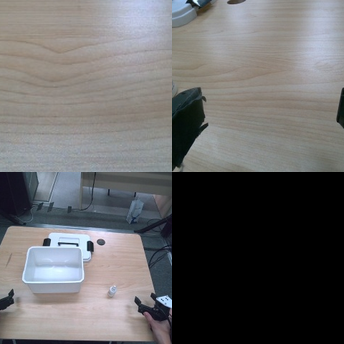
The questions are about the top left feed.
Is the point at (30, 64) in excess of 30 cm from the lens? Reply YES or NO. NO
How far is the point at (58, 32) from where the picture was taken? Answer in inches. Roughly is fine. 7 in
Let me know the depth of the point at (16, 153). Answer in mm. 119 mm
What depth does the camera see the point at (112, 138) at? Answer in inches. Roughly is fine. 5 in
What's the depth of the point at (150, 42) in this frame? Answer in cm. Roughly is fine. 18 cm
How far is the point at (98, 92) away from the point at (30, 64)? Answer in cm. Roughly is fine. 5 cm
